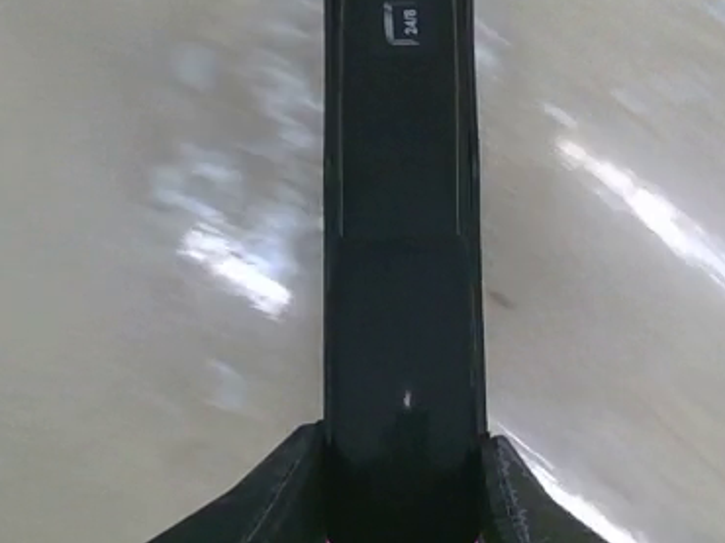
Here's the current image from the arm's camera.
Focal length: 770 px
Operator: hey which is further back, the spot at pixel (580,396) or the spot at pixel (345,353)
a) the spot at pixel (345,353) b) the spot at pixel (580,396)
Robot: b
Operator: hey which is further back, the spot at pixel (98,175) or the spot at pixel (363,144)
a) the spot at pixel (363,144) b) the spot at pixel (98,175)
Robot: b
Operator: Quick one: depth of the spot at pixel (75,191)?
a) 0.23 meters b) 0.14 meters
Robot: a
